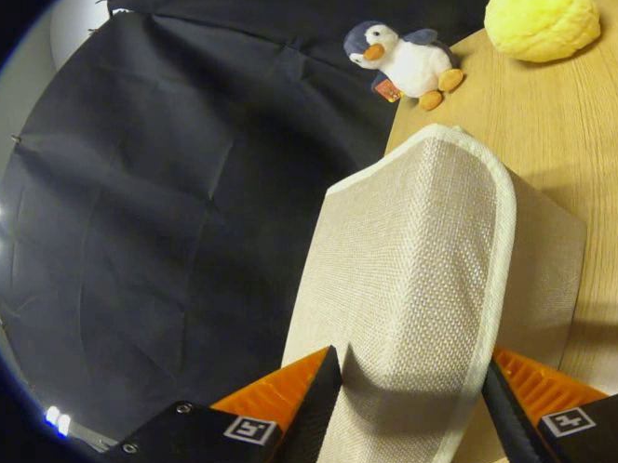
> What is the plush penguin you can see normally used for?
It is normally used as a soft toy for playing with or cuddling.
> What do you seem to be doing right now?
Gripping a beige fabric box
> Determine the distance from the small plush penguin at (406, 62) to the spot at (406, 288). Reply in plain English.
Best guess: 49.2 centimetres.
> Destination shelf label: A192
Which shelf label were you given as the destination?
The destination shelf label is A192.
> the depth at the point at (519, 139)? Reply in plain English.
29.2 centimetres or so.
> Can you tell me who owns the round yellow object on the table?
No, I can't tell who owns it from the photo.
